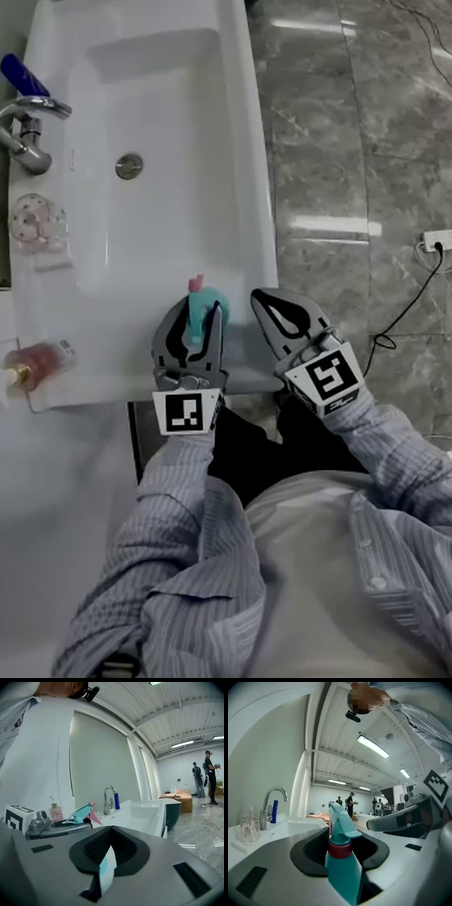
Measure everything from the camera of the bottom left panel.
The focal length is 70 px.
I want to know how far pixel [81, 790] is from pixel [115, 810]. I need it in centimetres. Return JSON. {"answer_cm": 42.2}
Next, the distance between pixel [163, 756] and pixel [156, 792]. I need it in centimetres. Return JSON. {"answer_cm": 304.1}
Pick the nearer of pixel [77, 807] and pixel [163, 756]. Return JSON. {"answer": "pixel [77, 807]"}
Let me know the depth of pixel [118, 781]. I need it in centimetres. Return JSON. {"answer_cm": 111.6}
Which has the larger distance to the camera, pixel [115, 810] or pixel [106, 753]? Return JSON. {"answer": "pixel [106, 753]"}
Compute the depth of pixel [81, 790] in camera coordinates. I need it in centimetres. Return JSON. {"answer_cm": 68.3}
How far does pixel [156, 792] lie from the point of view of this shot? I need it in centimetres. Return JSON. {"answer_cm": 229.3}
